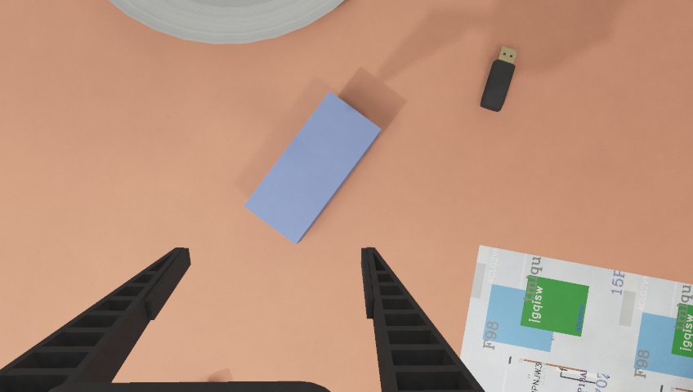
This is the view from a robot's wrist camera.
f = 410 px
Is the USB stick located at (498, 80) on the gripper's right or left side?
Hmm, right.
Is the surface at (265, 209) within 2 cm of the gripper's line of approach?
no
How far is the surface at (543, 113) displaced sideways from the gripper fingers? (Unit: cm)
Close to 18.1 cm to the right.
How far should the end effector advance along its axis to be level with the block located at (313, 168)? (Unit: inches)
4.4 in more.
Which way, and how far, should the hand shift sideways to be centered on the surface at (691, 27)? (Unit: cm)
Roughly 29.6 cm to the right for the surface at (691, 27).
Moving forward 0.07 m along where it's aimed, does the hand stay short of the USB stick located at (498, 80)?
yes
